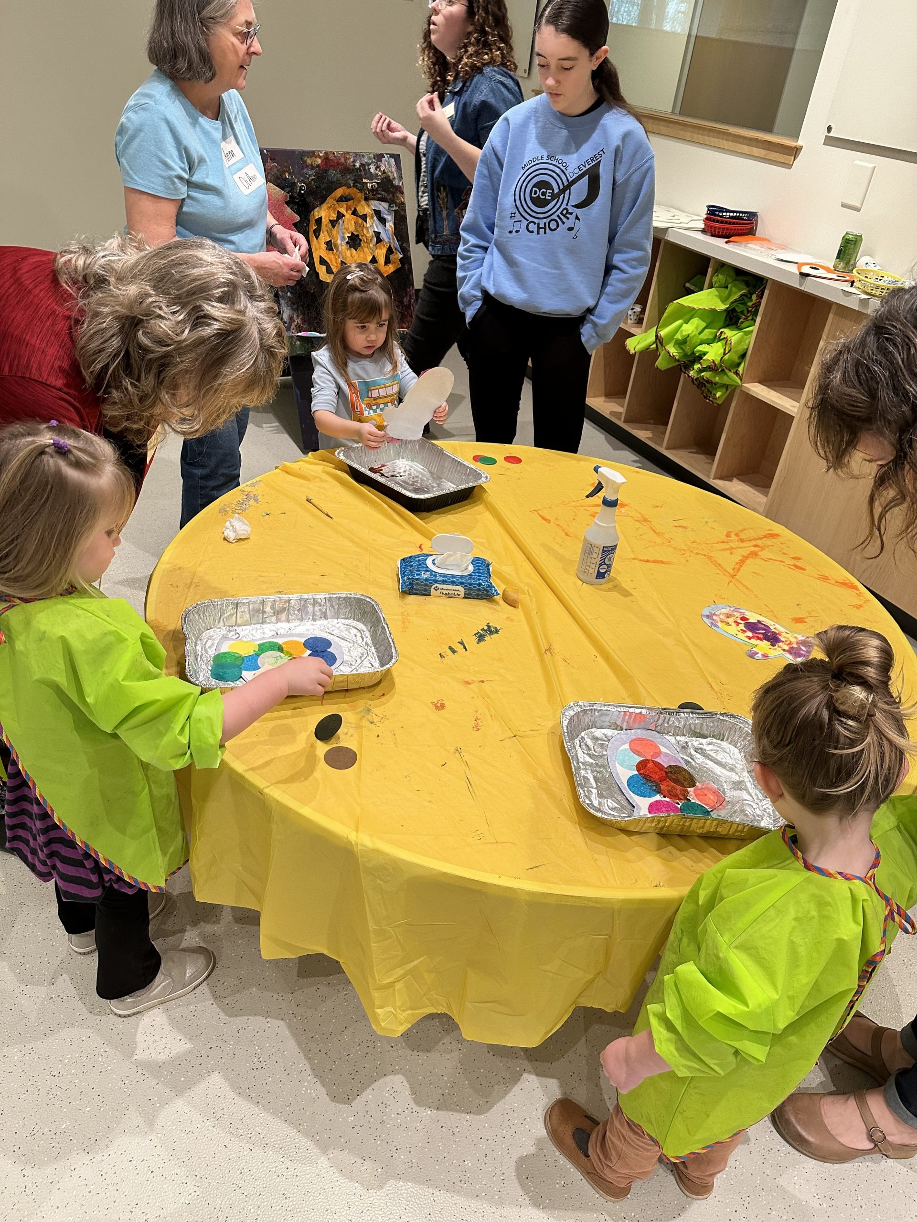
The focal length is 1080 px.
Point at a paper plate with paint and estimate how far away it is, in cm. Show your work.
Position in the image: (659, 776)
Edges: (609, 742), (712, 813)
Apparent span = √((712 − 609)² + (813 − 742)²) = 125 px
Actual span ≈ 16.6 cm
Distance = focal length × actual span / apparent span = 1080 × 16.6 / 125 = 143.4 cm
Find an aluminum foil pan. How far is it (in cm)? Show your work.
Position in the image: (697, 751)
Edges: (562, 733), (780, 819)
Apparent span = √((780 − 562)² + (819 − 733)²) = 234 px
Actual span ≈ 32.0 cm
Distance = focal length × actual span / apparent span = 1080 × 32.0 / 234 = 147.7 cm
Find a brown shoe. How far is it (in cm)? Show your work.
Position in the image: (577, 1144)
Edges: (553, 1102), (613, 1200)
Apparent span = √((613 − 553)² + (1200 − 1102)²) = 115 px
Actual span ≈ 16.2 cm
Distance = focal length × actual span / apparent span = 1080 × 16.2 / 115 = 152.1 cm
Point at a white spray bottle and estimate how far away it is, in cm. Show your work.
Position in the image: (601, 531)
Edges: (592, 584), (610, 468)
Apparent span = √((610 − 592)² + (584 − 468)²) = 117 px
Actual span ≈ 19.1 cm
Distance = focal length × actual span / apparent span = 1080 × 19.1 / 117 = 176.3 cm
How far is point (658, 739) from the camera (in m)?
1.50
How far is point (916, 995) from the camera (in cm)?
182.0
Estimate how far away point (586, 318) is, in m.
2.42
